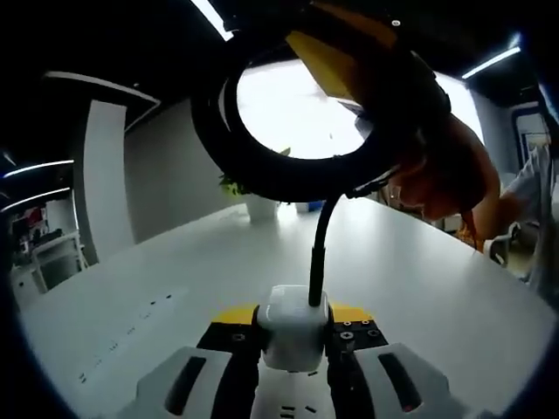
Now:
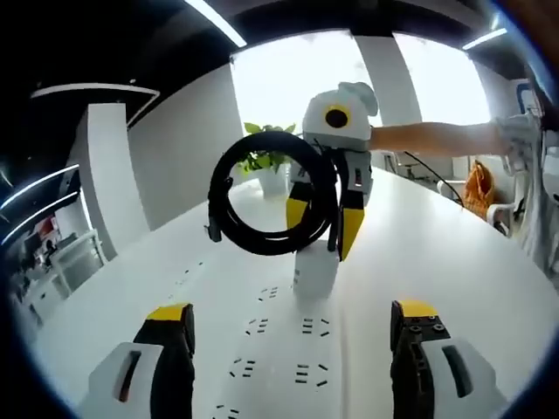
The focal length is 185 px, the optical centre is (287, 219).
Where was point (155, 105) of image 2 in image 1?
[155, 114]
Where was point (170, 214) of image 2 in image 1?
[157, 229]
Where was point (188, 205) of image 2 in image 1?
[174, 223]
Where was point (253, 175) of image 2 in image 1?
[241, 199]
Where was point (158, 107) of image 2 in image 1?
[158, 117]
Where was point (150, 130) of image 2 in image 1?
[147, 140]
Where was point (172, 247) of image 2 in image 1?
[144, 269]
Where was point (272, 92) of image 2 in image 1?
[270, 116]
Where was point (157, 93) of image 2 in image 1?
[158, 103]
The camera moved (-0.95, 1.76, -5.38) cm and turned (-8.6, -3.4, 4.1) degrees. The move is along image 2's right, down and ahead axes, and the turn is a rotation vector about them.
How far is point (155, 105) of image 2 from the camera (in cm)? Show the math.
Match in image 1: (155, 114)
Lens distortion: too large to triangulate
Estimated depth ≈ 199.5 cm
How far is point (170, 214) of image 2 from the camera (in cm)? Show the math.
Match in image 1: (157, 229)
Lens distortion: too large to triangulate
Estimated depth ≈ 255.9 cm
